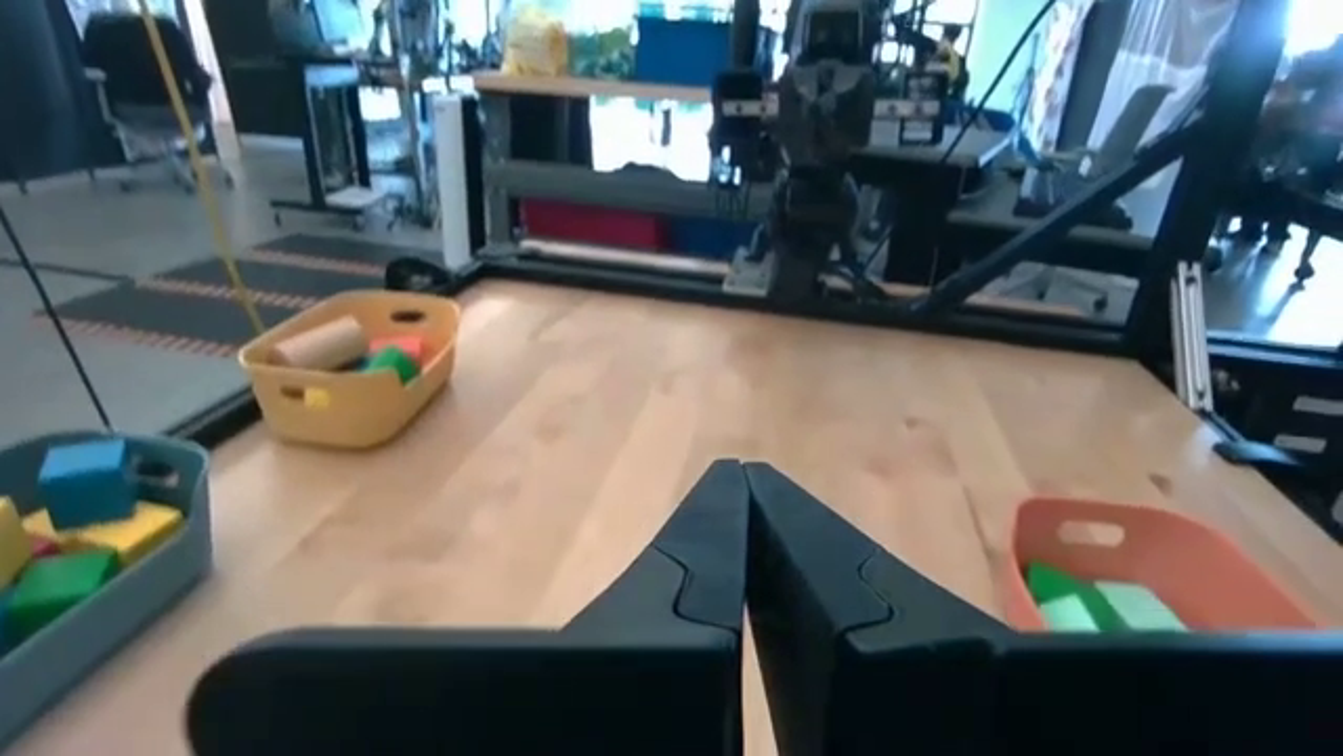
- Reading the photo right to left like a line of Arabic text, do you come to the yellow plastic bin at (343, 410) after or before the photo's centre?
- after
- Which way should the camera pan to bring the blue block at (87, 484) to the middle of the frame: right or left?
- left
